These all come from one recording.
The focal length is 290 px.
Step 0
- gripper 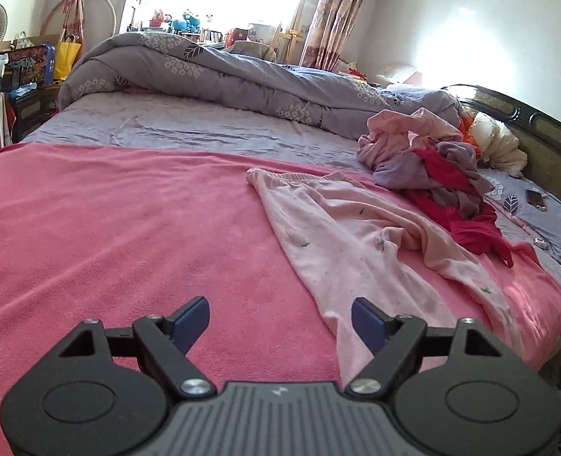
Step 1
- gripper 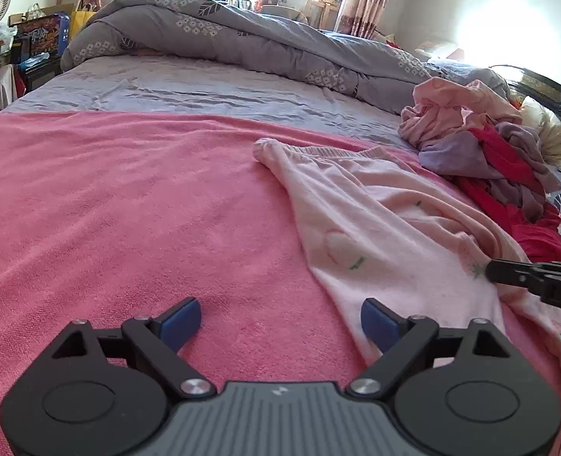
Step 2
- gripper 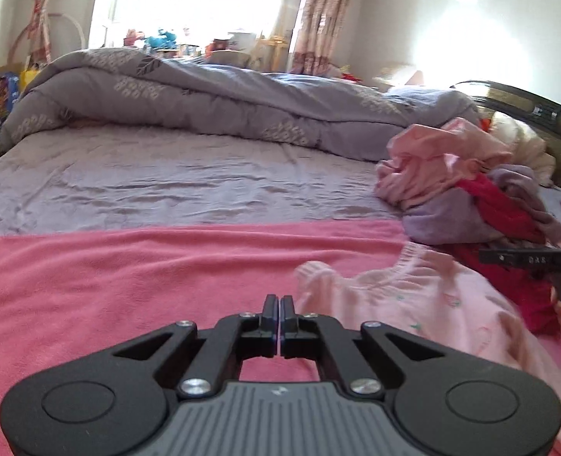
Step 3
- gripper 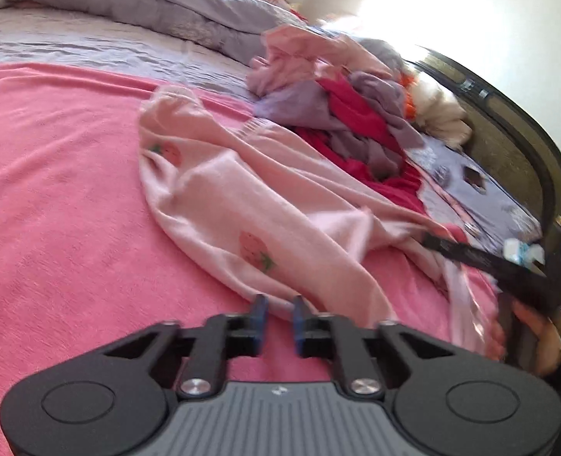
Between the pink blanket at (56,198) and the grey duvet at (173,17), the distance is 79.9 centimetres.
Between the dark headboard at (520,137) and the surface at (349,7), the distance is 155.8 centimetres.
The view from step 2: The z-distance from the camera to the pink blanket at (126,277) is 23.6 centimetres.
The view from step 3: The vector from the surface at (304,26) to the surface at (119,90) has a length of 86.9 centimetres.
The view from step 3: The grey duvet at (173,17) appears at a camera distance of 64.7 centimetres.
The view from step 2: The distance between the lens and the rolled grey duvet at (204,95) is 71.7 centimetres.
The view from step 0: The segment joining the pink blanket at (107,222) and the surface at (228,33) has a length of 272.0 centimetres.
